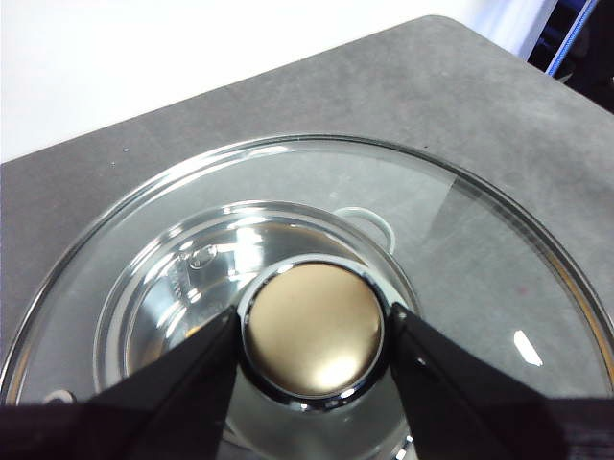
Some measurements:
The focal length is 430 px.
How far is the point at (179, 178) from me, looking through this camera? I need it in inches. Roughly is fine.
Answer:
8in.
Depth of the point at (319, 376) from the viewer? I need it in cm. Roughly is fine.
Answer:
11cm.
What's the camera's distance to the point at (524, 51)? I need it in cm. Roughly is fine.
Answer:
142cm.
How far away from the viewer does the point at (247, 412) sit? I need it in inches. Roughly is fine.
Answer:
5in.
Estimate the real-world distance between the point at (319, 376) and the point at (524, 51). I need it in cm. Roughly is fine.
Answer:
160cm.
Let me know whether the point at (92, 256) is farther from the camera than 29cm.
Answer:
Nope.
